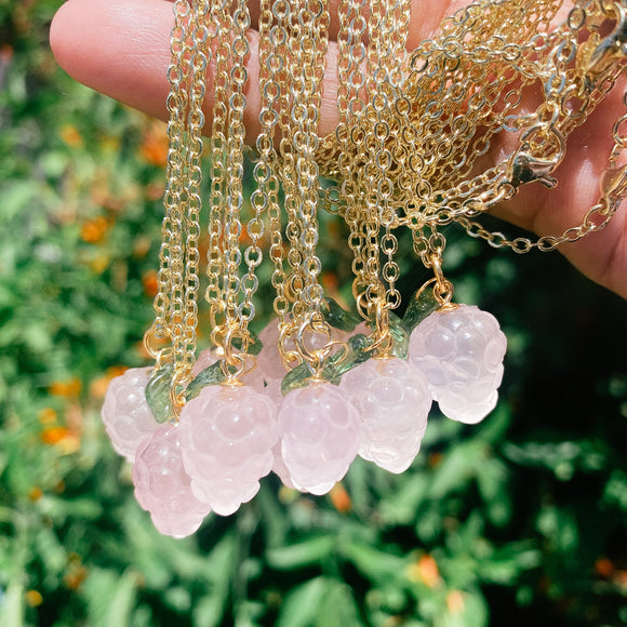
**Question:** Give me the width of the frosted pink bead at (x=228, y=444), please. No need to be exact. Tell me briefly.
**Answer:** The frosted pink bead at (x=228, y=444): about 1cm.

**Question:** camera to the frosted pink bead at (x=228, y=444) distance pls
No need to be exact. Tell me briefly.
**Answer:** Maybe 10cm.

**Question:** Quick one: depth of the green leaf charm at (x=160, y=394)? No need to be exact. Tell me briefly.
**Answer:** That's 11cm.

